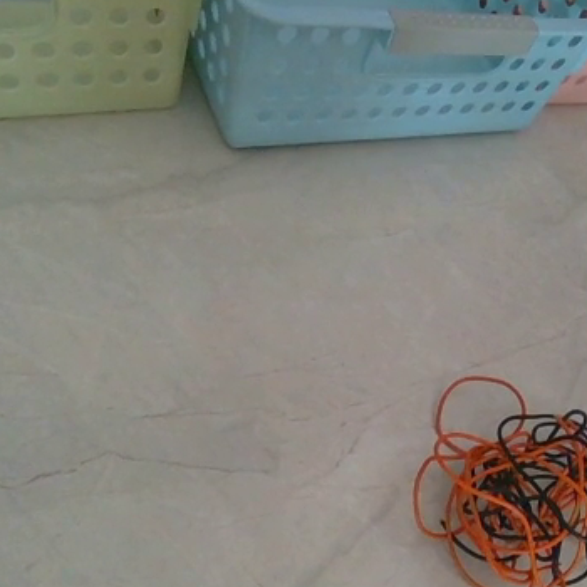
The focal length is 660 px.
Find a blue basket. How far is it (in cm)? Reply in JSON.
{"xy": [306, 61], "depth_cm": 28.0}
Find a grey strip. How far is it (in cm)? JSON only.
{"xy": [421, 32], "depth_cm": 27.9}
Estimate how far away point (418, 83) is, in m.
0.322
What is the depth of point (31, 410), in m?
0.237
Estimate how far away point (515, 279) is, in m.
0.348
